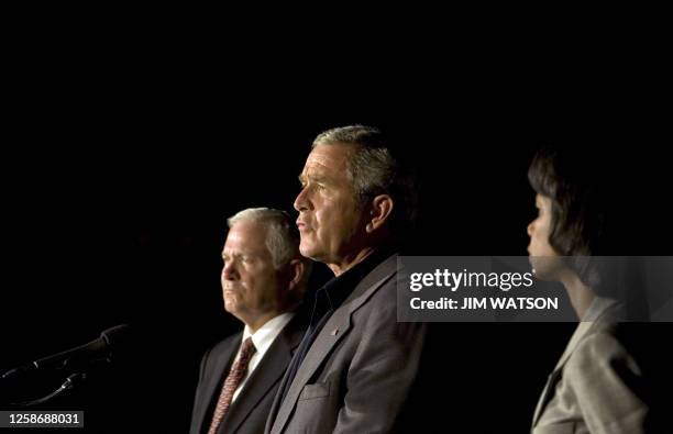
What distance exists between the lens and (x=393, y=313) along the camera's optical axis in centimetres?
438

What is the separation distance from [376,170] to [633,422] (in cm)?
217

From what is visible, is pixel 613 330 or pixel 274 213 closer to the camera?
pixel 613 330

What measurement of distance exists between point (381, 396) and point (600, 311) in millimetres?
893

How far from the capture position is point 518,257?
5.54 m

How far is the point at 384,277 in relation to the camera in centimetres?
476

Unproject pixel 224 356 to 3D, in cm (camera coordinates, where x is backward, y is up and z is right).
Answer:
(-704, -57, -46)

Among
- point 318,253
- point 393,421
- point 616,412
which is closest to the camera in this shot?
point 616,412

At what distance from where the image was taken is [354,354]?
14.4 feet

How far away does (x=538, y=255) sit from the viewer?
3.59 metres

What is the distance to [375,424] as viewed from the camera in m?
4.05

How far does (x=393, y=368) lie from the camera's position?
4.16 m

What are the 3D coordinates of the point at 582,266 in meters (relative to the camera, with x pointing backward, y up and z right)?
(-3.44, -0.10, 0.49)

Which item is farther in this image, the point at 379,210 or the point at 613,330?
the point at 379,210

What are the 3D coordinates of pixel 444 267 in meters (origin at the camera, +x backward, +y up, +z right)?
(-5.11, -0.15, 0.32)

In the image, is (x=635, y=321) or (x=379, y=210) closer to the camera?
(x=635, y=321)

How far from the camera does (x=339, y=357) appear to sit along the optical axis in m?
4.44

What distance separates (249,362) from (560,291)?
5.86ft

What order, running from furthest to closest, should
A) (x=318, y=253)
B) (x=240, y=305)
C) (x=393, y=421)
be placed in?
1. (x=240, y=305)
2. (x=318, y=253)
3. (x=393, y=421)

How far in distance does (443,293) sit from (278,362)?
1.44m

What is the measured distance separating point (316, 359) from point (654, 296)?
0.91 m

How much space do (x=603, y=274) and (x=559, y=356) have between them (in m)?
1.89

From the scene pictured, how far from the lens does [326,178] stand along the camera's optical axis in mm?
5141
